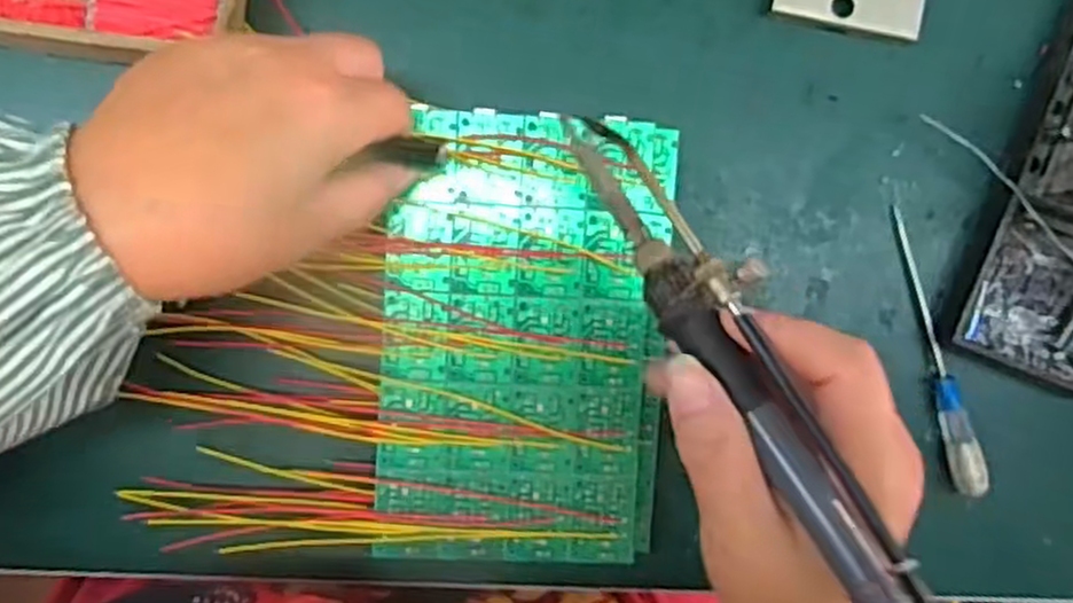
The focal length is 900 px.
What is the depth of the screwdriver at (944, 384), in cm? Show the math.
Opposite edges: (893, 204), (976, 497)
Real span across the view ≈ 13.0 cm
Span in the image = √((976 - 893)² + (497 - 204)²) = 305 px
Depth = focal length × real span / span in the image = 900 × 13.0 / 305 = 38.4 cm
